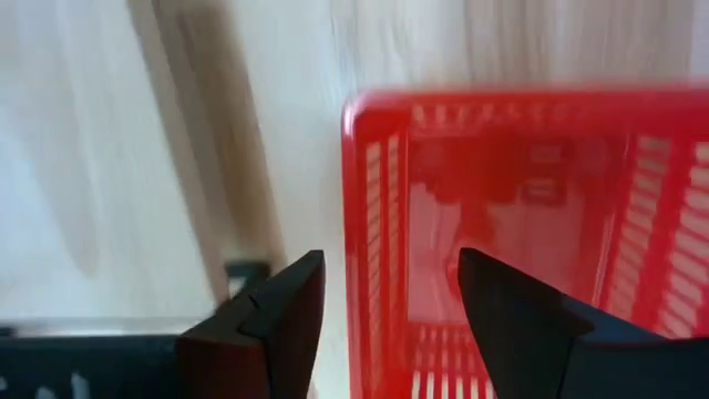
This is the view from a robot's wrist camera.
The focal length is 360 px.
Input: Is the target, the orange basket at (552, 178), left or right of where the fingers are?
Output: right
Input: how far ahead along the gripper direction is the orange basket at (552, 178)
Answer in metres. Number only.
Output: 0.05
